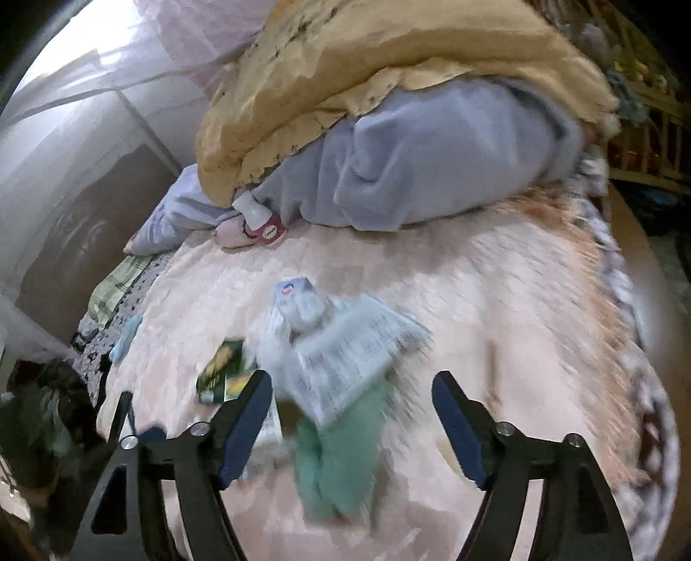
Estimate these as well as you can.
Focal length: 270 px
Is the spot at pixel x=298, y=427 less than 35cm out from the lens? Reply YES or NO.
YES
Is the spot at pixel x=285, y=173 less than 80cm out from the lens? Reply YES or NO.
YES
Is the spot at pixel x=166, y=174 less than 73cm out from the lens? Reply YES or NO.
NO
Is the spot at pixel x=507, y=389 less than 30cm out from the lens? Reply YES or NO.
YES
